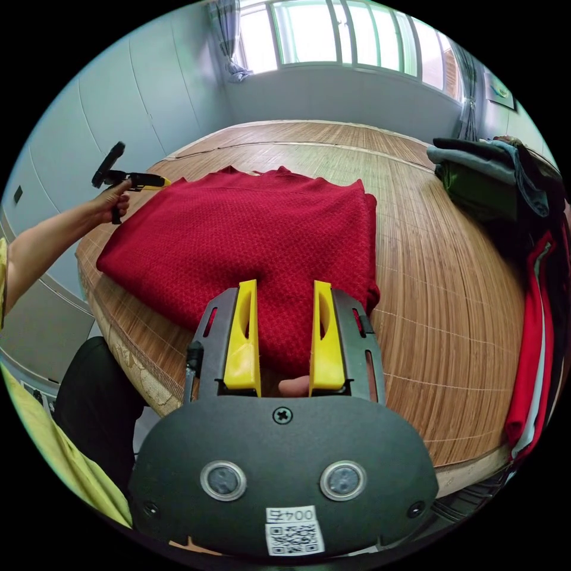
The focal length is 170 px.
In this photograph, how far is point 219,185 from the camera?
0.339 metres

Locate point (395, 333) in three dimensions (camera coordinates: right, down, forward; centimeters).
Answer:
(13.5, 5.2, 17.9)

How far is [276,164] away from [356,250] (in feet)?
1.384

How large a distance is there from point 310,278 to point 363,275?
56 millimetres

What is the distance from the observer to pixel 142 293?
0.648 feet

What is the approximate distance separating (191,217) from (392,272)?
0.344 metres

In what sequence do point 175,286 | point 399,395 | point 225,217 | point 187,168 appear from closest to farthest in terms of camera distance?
point 399,395, point 175,286, point 225,217, point 187,168

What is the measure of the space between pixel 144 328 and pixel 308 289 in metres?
0.259

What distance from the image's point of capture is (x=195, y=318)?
16.8 cm

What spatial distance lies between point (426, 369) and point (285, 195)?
13.72 inches

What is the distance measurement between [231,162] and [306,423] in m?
0.691

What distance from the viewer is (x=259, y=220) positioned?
0.230 metres

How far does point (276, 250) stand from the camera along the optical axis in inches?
7.90

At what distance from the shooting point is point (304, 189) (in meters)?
0.295

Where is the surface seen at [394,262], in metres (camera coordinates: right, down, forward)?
(0.169, -0.046, 0.229)

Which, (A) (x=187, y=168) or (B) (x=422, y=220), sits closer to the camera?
(B) (x=422, y=220)

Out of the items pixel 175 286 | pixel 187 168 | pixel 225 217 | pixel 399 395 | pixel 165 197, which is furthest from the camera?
pixel 187 168

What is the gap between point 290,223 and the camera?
0.224 metres

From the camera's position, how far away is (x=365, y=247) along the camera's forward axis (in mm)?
183

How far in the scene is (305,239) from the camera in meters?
0.208

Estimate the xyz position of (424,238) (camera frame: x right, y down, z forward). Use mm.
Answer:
(268, -104, 252)

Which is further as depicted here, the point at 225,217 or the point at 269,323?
the point at 225,217

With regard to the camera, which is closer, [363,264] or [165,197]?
[363,264]
